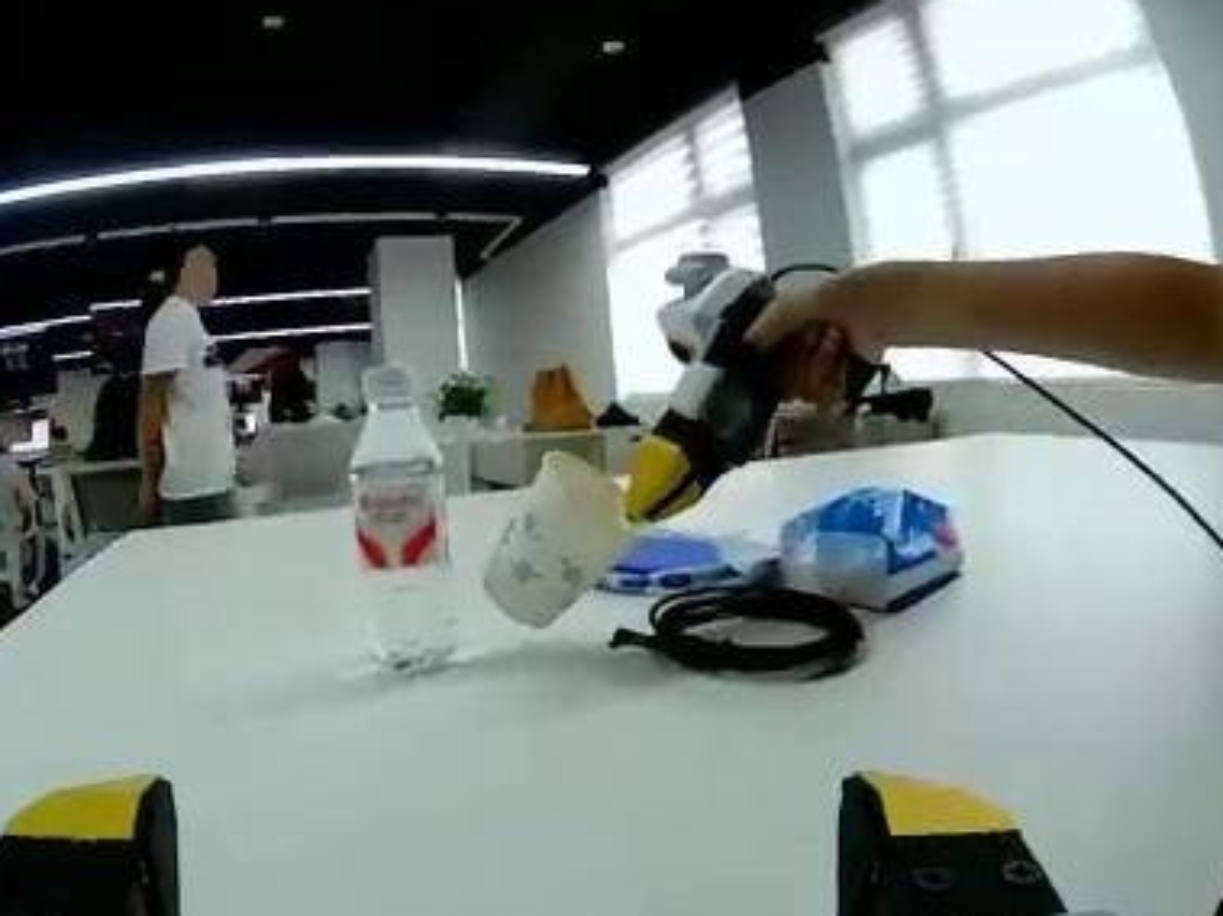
[request] Guess how far the cup is from the lens. (Unit: millimetres)
[reply] 383
[request] What's the minimum gripper opening that fits around the cup (millimetres)?
[reply] 58
[request] Give an estimate of the overall length of the cup. (Unit: millimetres)
[reply] 99
